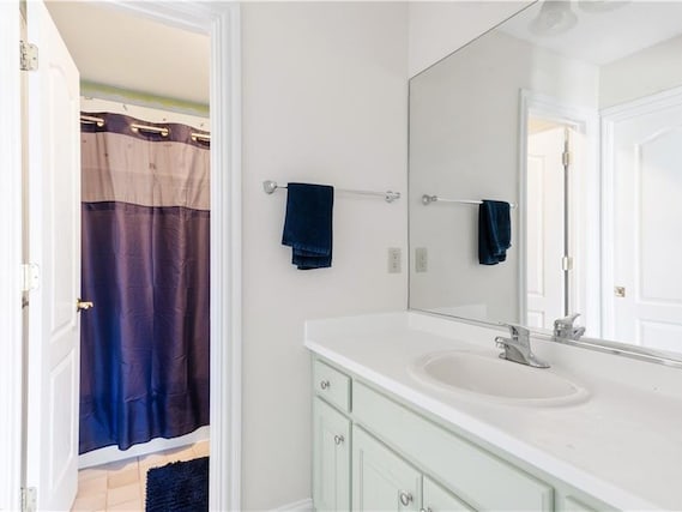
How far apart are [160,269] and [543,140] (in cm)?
210

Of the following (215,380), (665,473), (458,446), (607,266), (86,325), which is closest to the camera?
(665,473)

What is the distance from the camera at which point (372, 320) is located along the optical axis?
5.56 feet

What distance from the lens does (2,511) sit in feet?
3.88

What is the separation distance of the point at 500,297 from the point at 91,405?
7.30ft

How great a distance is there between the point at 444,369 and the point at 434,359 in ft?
0.19

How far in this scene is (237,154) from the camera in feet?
4.62

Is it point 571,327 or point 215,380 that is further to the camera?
point 215,380

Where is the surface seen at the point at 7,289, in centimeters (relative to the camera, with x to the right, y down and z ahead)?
(-106, 11, 119)

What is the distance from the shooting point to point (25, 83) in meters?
1.28

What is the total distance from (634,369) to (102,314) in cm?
242

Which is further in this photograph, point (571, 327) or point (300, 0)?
point (300, 0)

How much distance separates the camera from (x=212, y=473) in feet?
4.62

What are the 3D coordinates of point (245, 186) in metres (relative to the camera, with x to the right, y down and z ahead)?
(-0.37, -0.27, 1.44)

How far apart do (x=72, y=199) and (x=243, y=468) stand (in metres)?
1.33

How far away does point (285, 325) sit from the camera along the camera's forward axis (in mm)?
1522

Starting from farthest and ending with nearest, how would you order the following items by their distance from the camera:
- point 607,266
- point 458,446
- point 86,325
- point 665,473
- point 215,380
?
point 86,325 → point 215,380 → point 607,266 → point 458,446 → point 665,473

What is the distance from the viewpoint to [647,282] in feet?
3.42

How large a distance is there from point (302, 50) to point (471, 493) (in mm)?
1634

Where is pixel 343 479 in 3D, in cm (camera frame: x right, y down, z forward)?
(1, 79, 132)

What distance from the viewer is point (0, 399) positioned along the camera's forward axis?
1184mm

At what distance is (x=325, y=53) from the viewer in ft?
5.25

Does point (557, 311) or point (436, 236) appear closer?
point (557, 311)
